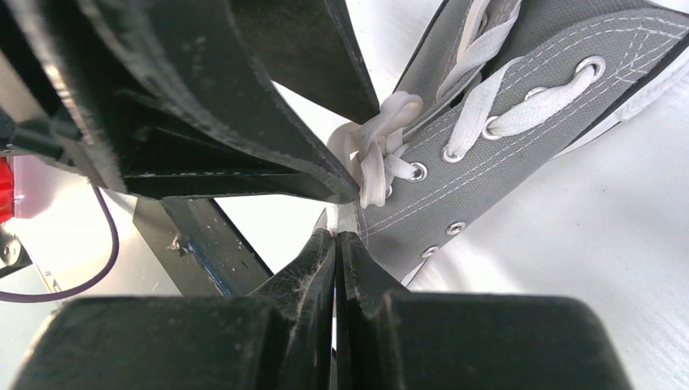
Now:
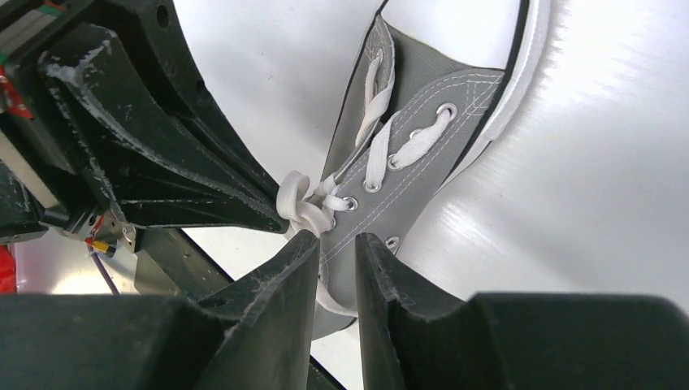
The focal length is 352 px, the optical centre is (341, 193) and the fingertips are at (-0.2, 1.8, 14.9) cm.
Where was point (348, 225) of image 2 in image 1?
[406, 198]
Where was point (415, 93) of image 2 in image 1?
[553, 35]
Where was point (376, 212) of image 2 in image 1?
[448, 188]
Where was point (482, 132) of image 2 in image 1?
[620, 107]
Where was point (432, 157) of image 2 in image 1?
[546, 129]
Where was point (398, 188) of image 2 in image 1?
[486, 162]
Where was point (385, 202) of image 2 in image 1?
[463, 178]
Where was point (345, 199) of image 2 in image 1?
[413, 165]
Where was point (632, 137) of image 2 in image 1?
out of view
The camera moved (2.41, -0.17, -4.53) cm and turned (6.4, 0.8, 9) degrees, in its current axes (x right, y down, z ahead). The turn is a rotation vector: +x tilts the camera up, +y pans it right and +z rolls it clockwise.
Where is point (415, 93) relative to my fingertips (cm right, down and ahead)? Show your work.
Same point in image 1: (553, 35)
Lens distortion: small
Corrected for the turn = (553, 35) rotated by (-6.4, -0.8, -9) degrees = (514, 52)
Parallax in x = 514 - 415 = 99 px
Pixels from centre = 514 - 341 = 173 px
Depth = (focal length * move right - pixels from centre * move ahead) / parallax = (352 * 2.41 - 173 * (-4.53)) / 99 = (848.32 - (-783.69)) / 99 = 1632.01 / 99 = 16.5 cm
Right of the camera = (x - centre x) * depth / focal length = (415 - 341) * 16.5 / 352 = 3.5 cm
Down from the camera = (y - centre y) * depth / focal length = (93 - 193) * 16.5 / 352 = -4.7 cm
Offset = (right, down, depth) - fingertips = (3.5, -4.7, 16.5) - (-0.2, 1.8, 14.9) = (3.7, -6.5, 1.6) cm
Would closing now pinch that exact spot? no
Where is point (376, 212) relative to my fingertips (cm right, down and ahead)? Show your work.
Same point in image 1: (448, 188)
Lens distortion: small
Corrected for the turn = (448, 188) rotated by (-6.4, -0.8, -9) degrees = (444, 211)
Parallax in x = 444 - 376 = 68 px
Pixels from centre = 444 - 341 = 103 px
Depth = (focal length * move right - pixels from centre * move ahead) / parallax = (352 * 2.41 - 103 * (-4.53)) / 68 = (848.32 - (-466.59)) / 68 = 1314.91 / 68 = 19.3 cm
Right of the camera = (x - centre x) * depth / focal length = (376 - 341) * 19.3 / 352 = 1.9 cm
Down from the camera = (y - centre y) * depth / focal length = (212 - 193) * 19.3 / 352 = 1.0 cm
Offset = (right, down, depth) - fingertips = (1.9, 1.0, 19.3) - (-0.2, 1.8, 14.9) = (2.1, -0.8, 4.4) cm
Would closing now pinch that exact spot? no
